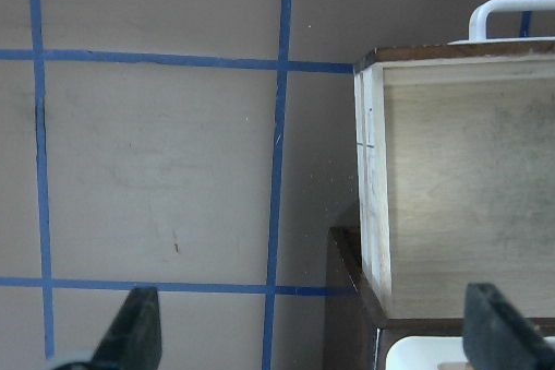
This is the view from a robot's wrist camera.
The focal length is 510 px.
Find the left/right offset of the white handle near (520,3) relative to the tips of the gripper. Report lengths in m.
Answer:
Right 0.159 m
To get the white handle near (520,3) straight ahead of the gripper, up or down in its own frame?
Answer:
Up
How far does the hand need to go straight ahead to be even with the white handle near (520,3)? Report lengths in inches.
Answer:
About 9.3 in
